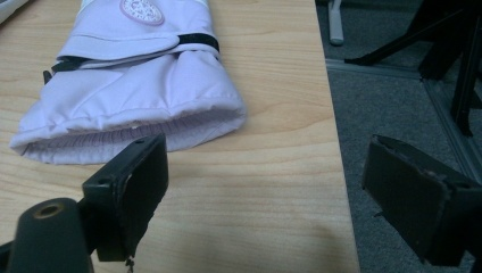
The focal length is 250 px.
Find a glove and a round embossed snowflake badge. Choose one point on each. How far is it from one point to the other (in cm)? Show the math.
Glove: at (139, 84), depth ~ 13.2 cm
Round embossed snowflake badge: at (146, 14), depth ~ 17.2 cm
Gap in the image plane ~ 6.0 cm
Depth gap = 17.2 - 13.2 = 4.0 cm
Straight-line distance = sqrt(gap in the image plane**2 + depth gap**2) = sqrt(6.0**2 + 4.0**2) = 7.2 cm
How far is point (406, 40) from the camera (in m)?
1.093
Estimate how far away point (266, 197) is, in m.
0.124
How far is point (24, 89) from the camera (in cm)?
17.3
